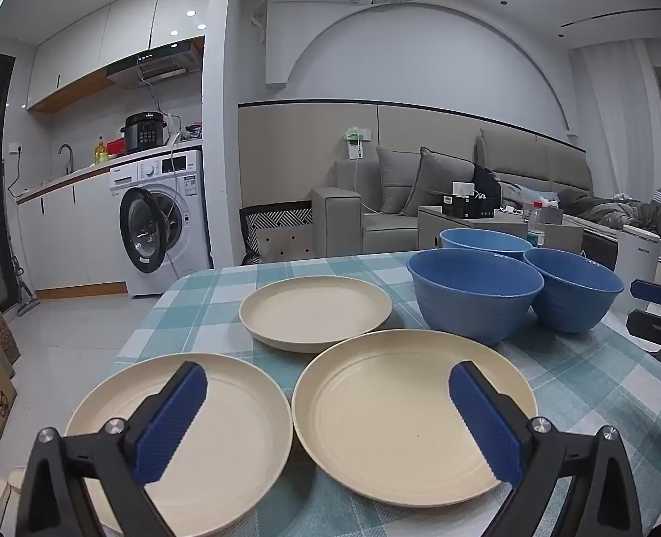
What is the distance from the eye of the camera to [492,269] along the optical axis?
0.35m

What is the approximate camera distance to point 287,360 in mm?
296

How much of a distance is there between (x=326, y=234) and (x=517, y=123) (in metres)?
2.38

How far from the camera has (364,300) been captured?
41.1 centimetres

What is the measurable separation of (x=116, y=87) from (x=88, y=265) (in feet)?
4.99

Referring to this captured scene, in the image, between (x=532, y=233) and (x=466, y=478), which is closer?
(x=466, y=478)

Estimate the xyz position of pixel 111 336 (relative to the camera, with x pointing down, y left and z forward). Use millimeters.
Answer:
(335, 1111, 1122)

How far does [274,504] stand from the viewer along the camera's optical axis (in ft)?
0.45

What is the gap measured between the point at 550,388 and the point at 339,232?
1265 millimetres

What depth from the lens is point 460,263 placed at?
0.38 m

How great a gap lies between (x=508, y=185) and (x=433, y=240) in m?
0.96

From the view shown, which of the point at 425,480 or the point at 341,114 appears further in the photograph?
the point at 341,114

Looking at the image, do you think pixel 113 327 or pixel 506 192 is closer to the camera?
pixel 113 327

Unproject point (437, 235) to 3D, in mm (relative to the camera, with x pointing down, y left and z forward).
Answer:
(-132, -425, 1094)

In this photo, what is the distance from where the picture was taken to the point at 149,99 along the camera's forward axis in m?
1.69

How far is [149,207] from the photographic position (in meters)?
1.21

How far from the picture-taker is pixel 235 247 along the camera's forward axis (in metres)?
1.76

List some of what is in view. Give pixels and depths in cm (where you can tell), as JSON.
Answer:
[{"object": "sofa", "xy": [425, 192], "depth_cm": 165.9}, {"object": "back bowl", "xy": [484, 244]}, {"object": "washing machine", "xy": [161, 220], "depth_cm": 124.1}, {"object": "checked tablecloth", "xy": [590, 390]}]
